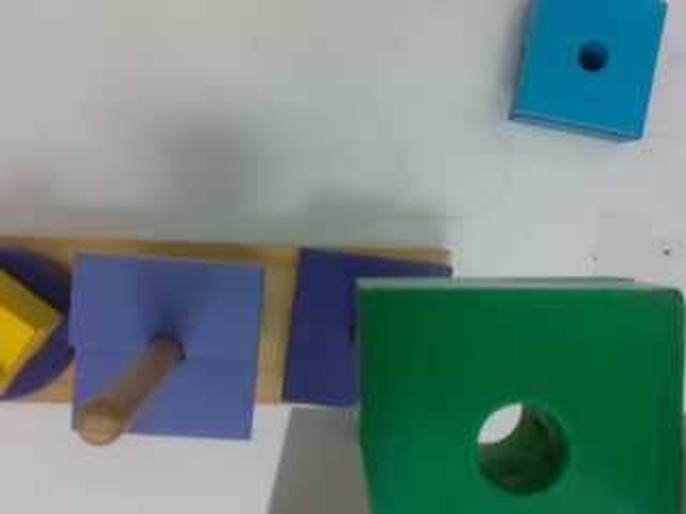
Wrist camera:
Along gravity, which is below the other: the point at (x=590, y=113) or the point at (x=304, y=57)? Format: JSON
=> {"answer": "point at (x=304, y=57)"}
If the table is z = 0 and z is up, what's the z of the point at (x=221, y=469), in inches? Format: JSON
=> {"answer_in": 0.0}
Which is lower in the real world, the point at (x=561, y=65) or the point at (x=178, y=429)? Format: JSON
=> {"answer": "point at (x=561, y=65)"}
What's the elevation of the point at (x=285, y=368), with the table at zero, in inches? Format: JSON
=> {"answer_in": 1.2}
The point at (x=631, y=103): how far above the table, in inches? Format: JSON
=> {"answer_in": 1.0}
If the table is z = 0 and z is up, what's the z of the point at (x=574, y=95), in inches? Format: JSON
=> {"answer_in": 0.9}
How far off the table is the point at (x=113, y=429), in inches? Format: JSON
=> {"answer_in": 7.3}
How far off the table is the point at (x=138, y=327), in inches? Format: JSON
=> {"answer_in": 3.5}
